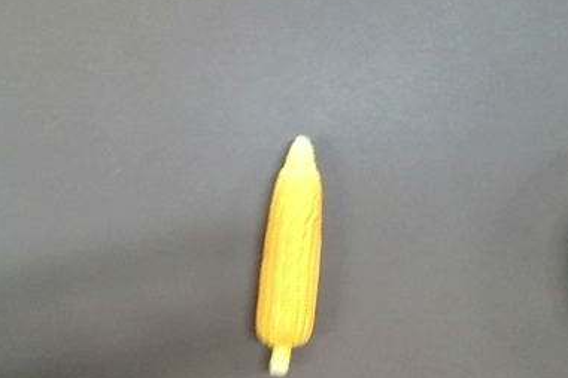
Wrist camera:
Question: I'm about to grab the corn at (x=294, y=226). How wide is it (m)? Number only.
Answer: 0.047

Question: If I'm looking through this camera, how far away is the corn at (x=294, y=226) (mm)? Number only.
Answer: 478

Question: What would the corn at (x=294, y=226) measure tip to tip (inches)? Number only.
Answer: 8.4

